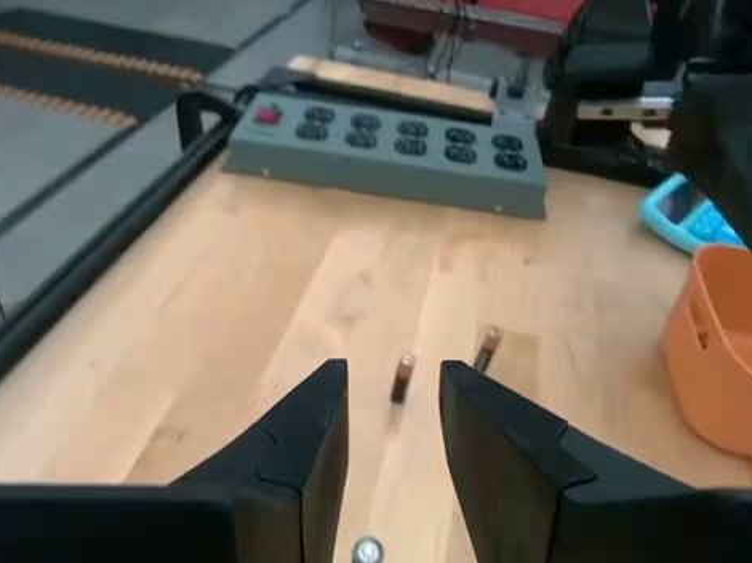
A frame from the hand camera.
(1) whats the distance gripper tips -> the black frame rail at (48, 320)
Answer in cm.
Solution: Something like 34.5 centimetres.
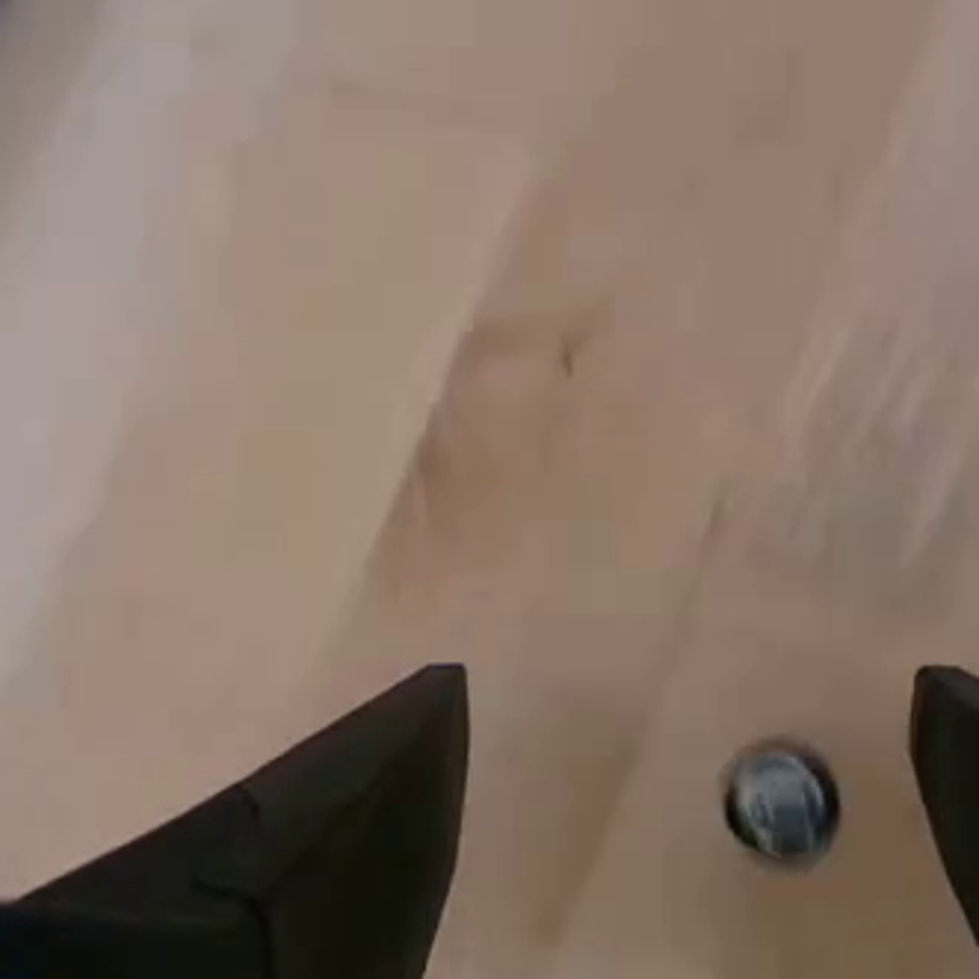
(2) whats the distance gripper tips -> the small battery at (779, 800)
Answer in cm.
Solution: Something like 2.8 centimetres.
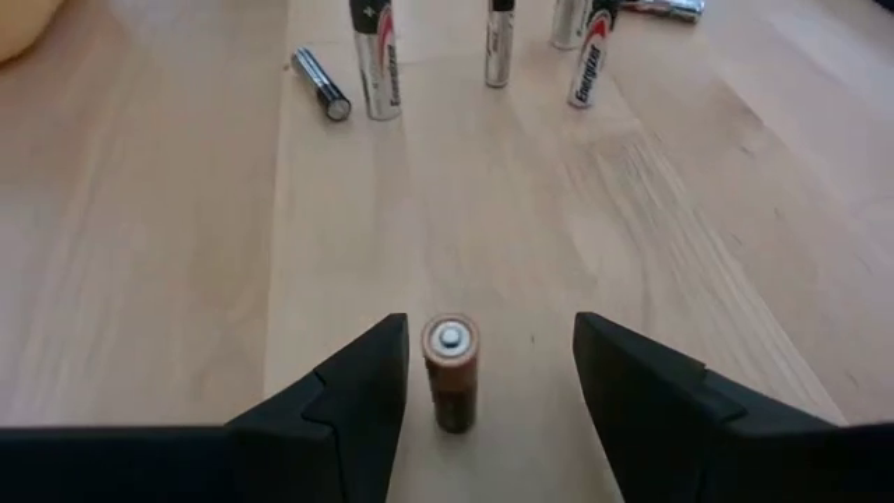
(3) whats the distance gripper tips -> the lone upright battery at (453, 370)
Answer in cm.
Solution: Something like 3.4 centimetres.
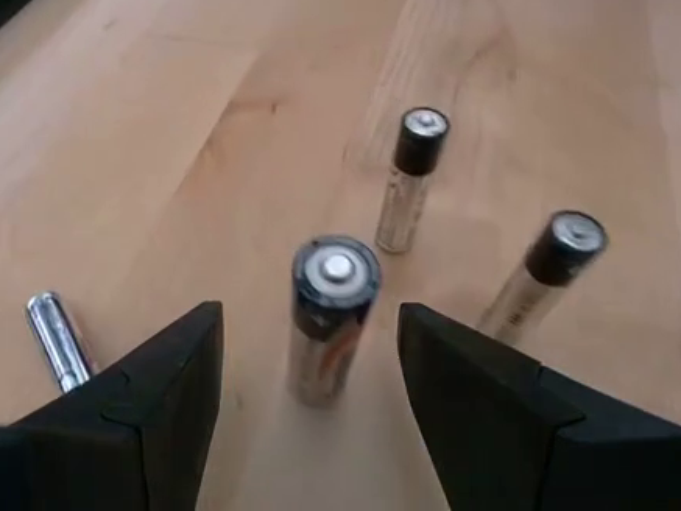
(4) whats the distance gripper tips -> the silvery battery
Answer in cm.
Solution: Something like 6.1 centimetres.
